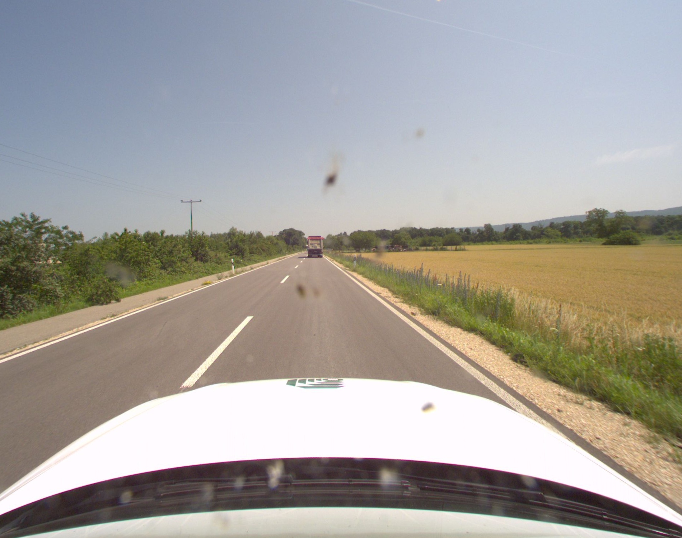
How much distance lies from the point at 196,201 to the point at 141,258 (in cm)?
4922

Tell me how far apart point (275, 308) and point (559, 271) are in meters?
23.0

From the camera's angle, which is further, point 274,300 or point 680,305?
point 680,305

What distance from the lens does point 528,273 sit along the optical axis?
24.2 m

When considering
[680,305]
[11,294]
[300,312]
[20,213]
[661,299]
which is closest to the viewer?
[300,312]

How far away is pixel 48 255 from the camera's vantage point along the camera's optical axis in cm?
1021

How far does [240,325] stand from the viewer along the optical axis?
6937 mm

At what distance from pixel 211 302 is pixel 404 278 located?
714cm

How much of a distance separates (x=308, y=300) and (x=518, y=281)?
14.1m

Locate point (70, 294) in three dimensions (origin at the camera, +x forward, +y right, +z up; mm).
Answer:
(13690, -11360, -1076)

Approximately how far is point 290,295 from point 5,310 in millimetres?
8206

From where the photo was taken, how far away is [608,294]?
47.9 ft

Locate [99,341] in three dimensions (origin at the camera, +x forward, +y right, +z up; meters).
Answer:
(6.09, -4.44, -1.31)

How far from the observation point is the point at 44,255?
33.4 feet

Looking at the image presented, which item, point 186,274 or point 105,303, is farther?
point 186,274

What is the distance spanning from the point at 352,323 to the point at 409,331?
1.17 m

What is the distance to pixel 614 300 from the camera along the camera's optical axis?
12855 millimetres

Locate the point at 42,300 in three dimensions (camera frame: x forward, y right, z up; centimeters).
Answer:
(1117, -1031, -109)

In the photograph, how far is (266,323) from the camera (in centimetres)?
720

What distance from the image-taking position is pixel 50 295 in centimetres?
1144

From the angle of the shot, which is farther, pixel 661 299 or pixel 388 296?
pixel 661 299

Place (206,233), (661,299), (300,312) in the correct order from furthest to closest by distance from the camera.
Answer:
1. (206,233)
2. (661,299)
3. (300,312)

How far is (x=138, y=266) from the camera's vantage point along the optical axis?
1877 centimetres
